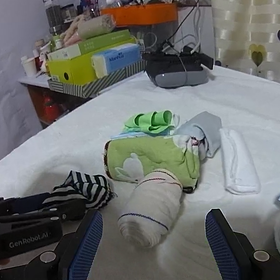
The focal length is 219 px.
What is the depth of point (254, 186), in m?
0.23
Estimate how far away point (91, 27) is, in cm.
61.9
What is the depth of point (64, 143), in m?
0.36
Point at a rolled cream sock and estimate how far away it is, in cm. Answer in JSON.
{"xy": [150, 211], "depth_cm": 18.4}
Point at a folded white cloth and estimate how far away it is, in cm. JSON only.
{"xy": [238, 162], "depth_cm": 24.8}
